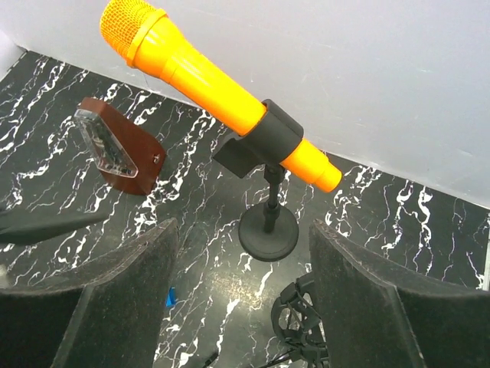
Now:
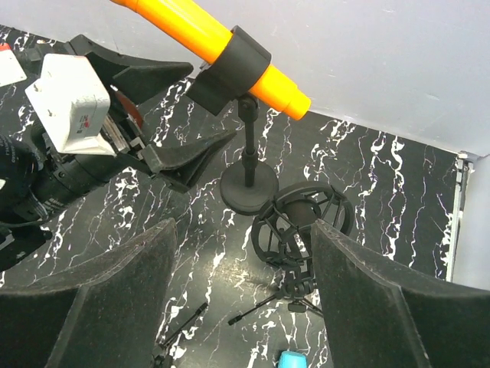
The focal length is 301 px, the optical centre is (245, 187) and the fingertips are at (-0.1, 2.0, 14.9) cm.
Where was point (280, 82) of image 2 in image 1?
[312, 155]
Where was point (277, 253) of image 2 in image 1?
[297, 333]
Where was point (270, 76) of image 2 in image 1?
[302, 150]
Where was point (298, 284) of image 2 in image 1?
[316, 362]
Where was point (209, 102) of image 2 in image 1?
[235, 166]
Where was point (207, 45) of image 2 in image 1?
[238, 119]
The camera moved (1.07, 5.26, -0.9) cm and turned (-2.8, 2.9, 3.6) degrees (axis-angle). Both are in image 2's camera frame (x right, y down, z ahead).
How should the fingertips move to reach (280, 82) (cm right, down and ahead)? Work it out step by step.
Match in image 1: (312, 155)
Lens distortion: small
With the camera's turn undone = (312, 155) rotated by (2.8, -2.9, -3.6) degrees = (294, 137)
Shift in y = 137 - 82 = 55 px
Pixels from centre = 137 - 187 = -50 px
Depth = (focal length * move down - pixels from centre * move ahead) / shift = (301 * 5.26 - (-50) * (-0.9)) / 55 = (1583.26 - 45) / 55 = 1538.26 / 55 = 28.0 cm
Right of the camera = (x - centre x) * depth / focal length = (280 - 245) * 28.0 / 301 = 3.3 cm
Down from the camera = (y - centre y) * depth / focal length = (82 - 187) * 28.0 / 301 = -9.8 cm
From the fingertips = (right, down, depth) - fingertips = (3.3, -9.8, 28.0) - (-0.1, 2.0, 14.9) = (3.4, -11.8, 13.1) cm
Between the fingers? no
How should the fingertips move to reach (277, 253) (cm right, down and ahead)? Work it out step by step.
Match in image 1: (297, 333)
Lens distortion: small
With the camera's turn undone = (297, 333) rotated by (2.8, -2.9, -3.6) degrees = (289, 311)
Shift in y = 311 - 253 = 58 px
Pixels from centre = 311 - 187 = 124 px
Depth = (focal length * move down - pixels from centre * move ahead) / shift = (301 * 5.26 - 124 * (-0.9)) / 58 = (1583.26 - (-111.6)) / 58 = 1694.86 / 58 = 29.2 cm
Right of the camera = (x - centre x) * depth / focal length = (277 - 245) * 29.2 / 301 = 3.1 cm
Down from the camera = (y - centre y) * depth / focal length = (253 - 187) * 29.2 / 301 = 6.4 cm
From the fingertips = (right, down, depth) - fingertips = (3.1, 6.4, 29.2) - (-0.1, 2.0, 14.9) = (3.2, 4.4, 14.3) cm
Between the fingers? no
